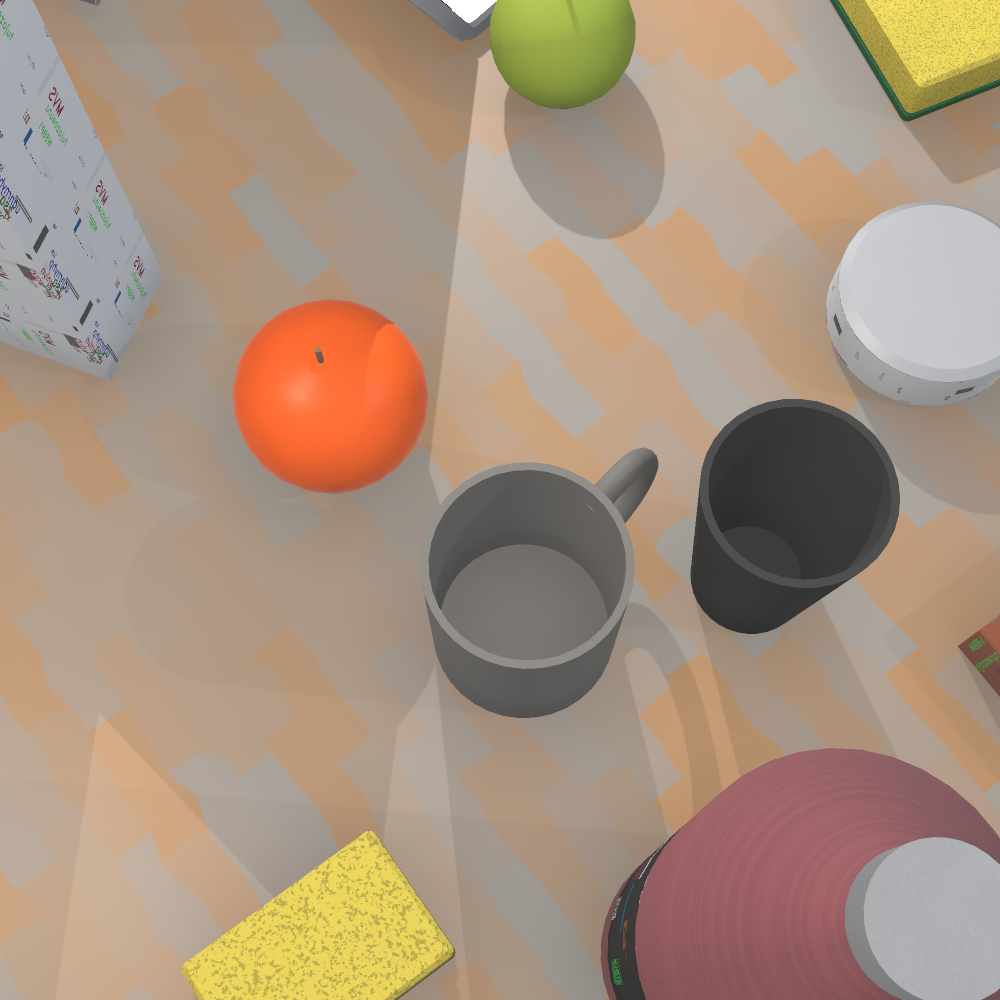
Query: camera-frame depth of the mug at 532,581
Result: 24 inches.
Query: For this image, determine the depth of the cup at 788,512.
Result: 23 inches.
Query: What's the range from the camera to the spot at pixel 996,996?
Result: 12 inches.
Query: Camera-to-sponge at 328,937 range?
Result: 21 inches.
